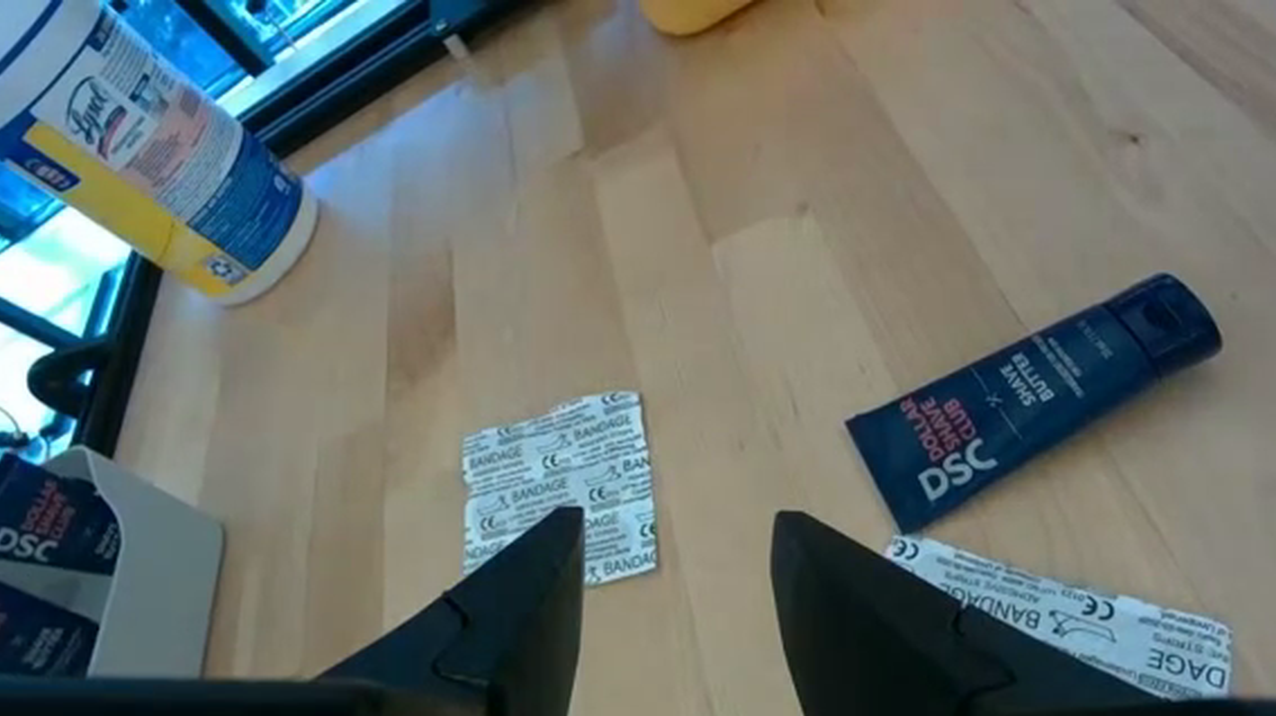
In the real scene, the silvery packet near [561, 478] and the dark tube marked dsc near [1031, 406] are separated by 177 mm, point to point.
Comparing the silvery packet with the dark tube marked dsc, the nearer to the camera is the dark tube marked dsc.
Width-wise, the dark tube marked dsc comes in at 33 mm.
